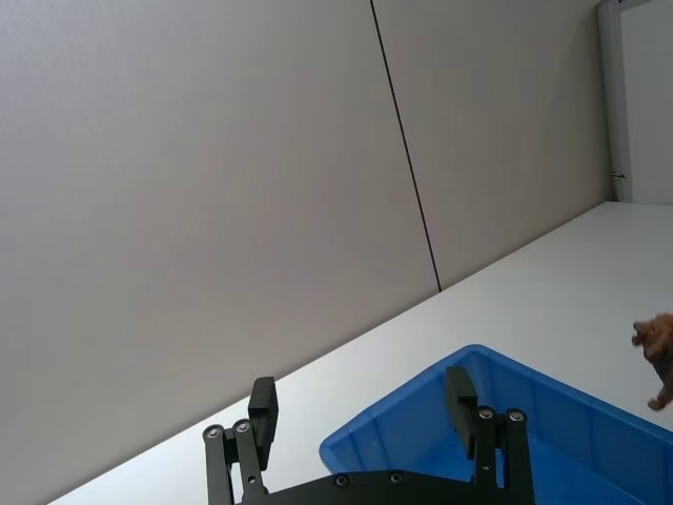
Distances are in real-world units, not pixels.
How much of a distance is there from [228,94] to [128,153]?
0.416ft

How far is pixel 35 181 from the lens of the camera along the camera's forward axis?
0.395 meters

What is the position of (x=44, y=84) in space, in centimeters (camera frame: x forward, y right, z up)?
(39.0, -27.9, 15.4)

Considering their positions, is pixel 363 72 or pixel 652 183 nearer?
pixel 363 72

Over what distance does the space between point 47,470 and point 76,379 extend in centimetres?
10.0

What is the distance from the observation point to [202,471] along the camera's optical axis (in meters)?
0.418

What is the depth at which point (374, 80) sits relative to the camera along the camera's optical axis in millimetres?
553

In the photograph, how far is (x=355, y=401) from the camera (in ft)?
1.516

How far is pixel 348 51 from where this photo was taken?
20.86 inches

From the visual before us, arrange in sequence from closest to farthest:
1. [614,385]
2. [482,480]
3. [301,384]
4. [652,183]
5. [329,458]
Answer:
[482,480]
[329,458]
[614,385]
[301,384]
[652,183]

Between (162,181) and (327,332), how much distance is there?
288 mm

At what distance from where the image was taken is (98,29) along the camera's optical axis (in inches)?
15.94

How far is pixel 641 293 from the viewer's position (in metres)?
0.511

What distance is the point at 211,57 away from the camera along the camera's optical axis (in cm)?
45.6

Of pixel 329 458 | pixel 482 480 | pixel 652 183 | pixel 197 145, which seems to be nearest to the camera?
pixel 482 480

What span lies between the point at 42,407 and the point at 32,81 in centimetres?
32.3

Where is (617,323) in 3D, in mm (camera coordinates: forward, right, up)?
(470, 320, -88)

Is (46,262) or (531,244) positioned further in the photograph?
(531,244)

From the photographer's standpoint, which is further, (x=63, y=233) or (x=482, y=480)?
(x=63, y=233)

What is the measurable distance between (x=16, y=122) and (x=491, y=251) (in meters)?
0.655

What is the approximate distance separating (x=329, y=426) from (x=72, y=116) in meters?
0.407

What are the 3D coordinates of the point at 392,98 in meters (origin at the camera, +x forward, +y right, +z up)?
(0.569, 0.075, 0.203)

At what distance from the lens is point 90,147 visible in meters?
0.413
